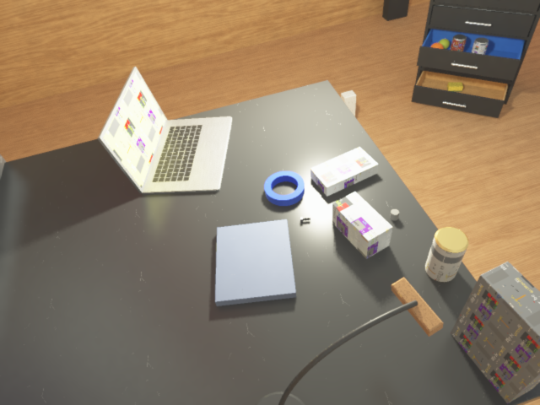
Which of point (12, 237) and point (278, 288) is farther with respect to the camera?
point (12, 237)

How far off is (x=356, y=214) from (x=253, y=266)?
27.3 centimetres

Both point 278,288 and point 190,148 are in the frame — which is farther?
point 190,148

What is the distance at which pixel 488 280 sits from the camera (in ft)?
2.170

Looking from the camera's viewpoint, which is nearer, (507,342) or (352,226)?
(507,342)

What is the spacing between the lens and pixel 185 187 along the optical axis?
1.182 m

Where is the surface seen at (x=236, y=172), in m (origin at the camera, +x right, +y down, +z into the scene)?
(-0.099, -0.089, 1.219)

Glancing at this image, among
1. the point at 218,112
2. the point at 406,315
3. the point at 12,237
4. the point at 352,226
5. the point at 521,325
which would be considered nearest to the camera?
the point at 521,325

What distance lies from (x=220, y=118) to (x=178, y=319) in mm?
723

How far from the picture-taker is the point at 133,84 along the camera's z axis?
1.238m

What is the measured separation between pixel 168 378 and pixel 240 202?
48.5 centimetres

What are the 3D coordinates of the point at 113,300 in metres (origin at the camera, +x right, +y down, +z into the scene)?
(-0.371, 0.233, 0.969)

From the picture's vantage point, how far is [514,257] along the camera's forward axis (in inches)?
72.83

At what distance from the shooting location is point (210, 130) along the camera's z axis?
135.1 cm

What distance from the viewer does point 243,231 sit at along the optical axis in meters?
1.040

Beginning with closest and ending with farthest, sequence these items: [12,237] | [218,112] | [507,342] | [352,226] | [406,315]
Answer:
[507,342], [406,315], [352,226], [12,237], [218,112]

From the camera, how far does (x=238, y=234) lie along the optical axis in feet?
3.394

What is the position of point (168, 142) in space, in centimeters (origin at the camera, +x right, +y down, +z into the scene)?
(-33.1, -19.6, 133.1)

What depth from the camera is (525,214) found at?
200.0 cm

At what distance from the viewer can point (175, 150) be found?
51.10 inches

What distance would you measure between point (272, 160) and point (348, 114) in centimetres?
31.9

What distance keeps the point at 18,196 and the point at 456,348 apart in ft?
4.131

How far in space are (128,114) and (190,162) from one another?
223 millimetres
